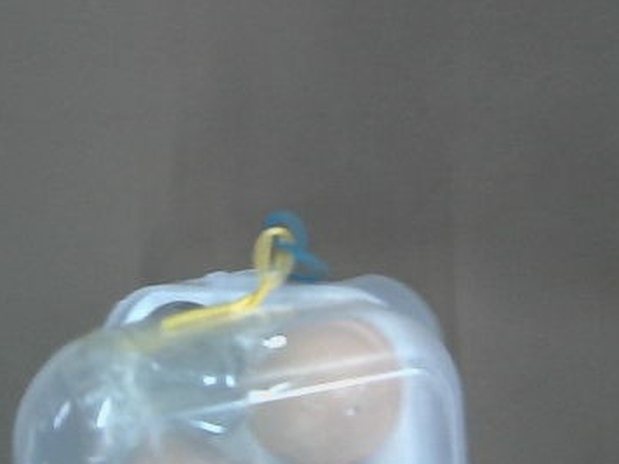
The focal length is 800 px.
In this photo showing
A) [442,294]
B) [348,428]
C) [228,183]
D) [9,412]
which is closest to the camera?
[348,428]

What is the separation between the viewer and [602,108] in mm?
227

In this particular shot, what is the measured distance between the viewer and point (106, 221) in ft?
0.98

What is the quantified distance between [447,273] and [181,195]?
0.10m

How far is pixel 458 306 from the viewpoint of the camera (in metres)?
0.25

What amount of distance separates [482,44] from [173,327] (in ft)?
0.41

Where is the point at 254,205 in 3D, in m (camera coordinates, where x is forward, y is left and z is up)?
(0.273, 0.019, 0.009)

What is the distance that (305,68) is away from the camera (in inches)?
10.27

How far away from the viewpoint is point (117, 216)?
29.6 cm

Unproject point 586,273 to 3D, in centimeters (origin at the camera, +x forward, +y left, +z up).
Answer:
(23.4, -7.9, -1.2)

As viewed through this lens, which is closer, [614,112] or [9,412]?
[614,112]

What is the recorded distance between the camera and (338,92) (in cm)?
25.7

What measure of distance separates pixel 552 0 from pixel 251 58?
0.320ft

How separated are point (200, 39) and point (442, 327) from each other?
0.13 m

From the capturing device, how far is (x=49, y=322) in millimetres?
315

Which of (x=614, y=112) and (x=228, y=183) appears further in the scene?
(x=228, y=183)

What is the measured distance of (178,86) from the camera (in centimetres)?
28.0

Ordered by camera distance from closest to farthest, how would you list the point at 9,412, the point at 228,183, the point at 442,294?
the point at 442,294 < the point at 228,183 < the point at 9,412

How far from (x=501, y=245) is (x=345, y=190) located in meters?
0.05

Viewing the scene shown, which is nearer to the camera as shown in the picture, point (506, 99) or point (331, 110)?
point (506, 99)

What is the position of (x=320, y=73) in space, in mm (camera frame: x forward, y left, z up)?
(259, -4, 52)

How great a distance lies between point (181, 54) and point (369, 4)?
0.07 metres

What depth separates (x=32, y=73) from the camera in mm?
306
